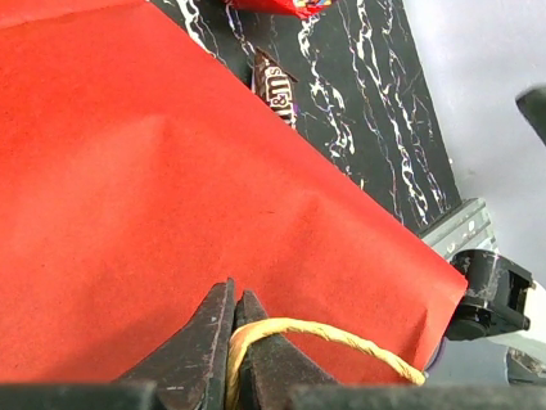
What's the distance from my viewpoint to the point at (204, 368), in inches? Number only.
3.3
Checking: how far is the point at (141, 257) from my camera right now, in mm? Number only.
182
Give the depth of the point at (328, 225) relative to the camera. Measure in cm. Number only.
18.7
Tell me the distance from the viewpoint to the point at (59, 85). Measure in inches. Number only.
8.6
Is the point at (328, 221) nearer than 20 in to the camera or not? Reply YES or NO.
YES
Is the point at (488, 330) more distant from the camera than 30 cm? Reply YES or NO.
YES
